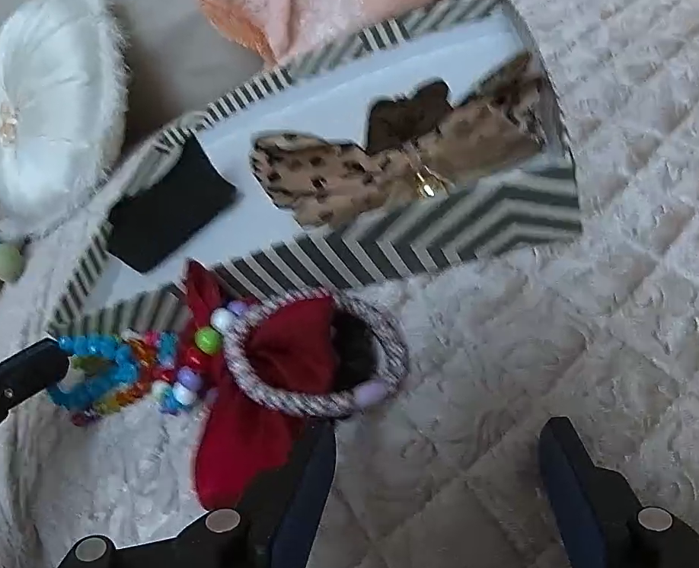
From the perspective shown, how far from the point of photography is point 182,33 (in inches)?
21.97

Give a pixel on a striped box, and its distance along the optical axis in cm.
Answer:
(426, 234), 16.8 cm

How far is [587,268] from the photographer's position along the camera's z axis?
14.9 cm

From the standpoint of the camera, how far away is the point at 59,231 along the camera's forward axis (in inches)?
23.08

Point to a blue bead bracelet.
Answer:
[105, 377]

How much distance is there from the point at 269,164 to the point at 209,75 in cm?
49.9

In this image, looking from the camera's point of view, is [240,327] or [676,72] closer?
[240,327]

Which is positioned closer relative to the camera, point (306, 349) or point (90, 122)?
point (306, 349)

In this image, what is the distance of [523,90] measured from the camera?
0.18 meters

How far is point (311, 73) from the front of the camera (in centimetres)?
35.1

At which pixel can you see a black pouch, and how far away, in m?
(167,219), 0.293 m

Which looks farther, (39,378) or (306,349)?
(39,378)

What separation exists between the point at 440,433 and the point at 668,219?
114 millimetres

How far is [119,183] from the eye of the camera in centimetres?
53.9

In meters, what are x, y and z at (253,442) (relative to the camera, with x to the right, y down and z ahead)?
(-0.032, 0.050, 0.143)

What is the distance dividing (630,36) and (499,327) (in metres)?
0.23

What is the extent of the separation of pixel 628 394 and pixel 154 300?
0.682 ft

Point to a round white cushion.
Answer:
(46,105)

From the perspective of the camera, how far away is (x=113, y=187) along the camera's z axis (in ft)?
1.79

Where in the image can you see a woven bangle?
(320, 356)

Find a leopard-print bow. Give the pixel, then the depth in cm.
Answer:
(350,173), 21.0 cm

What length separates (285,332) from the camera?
153 millimetres

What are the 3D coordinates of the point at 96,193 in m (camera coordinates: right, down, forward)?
(-0.357, -0.128, 0.579)
